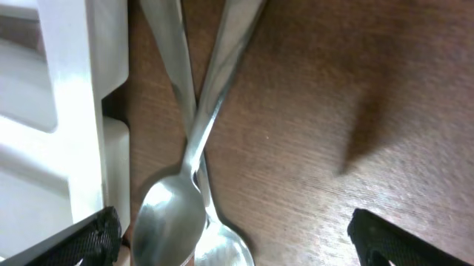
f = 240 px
From the fingertips, how far forward (along the gripper axis) is the spoon at (221, 248)? Reply in plain English.
In the pointing direction, the distance still to close between the jaws and the spoon at (221, 248) is 1.2 inches.
How far above or below the gripper's pointing line does the spoon at (221, 248) sit in the in-hand camera? Reply in plain English.
To line the gripper up with the spoon at (221, 248) in its own frame, it must move 2.1 inches down.
How far do I need to slide sideways to line up with the spoon at (221, 248)? Reply in plain English.
The left/right gap between the gripper fingers and the spoon at (221, 248) measures 0.3 inches left.
